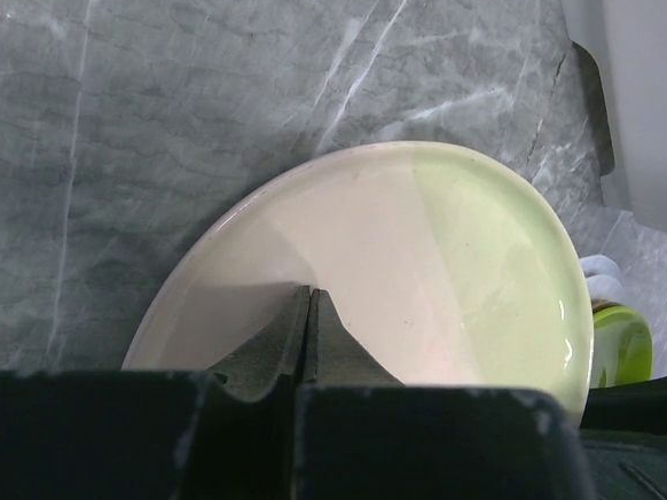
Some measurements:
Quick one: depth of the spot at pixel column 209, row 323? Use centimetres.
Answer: Around 14.4 cm.
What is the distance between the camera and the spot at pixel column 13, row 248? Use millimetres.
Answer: Around 112 mm.
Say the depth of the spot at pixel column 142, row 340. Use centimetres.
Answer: Around 13.4 cm.
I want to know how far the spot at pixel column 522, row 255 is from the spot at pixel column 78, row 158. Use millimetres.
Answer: Around 173 mm.
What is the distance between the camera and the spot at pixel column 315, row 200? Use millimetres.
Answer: Around 150 mm.
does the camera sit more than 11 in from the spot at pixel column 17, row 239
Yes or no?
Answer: No.
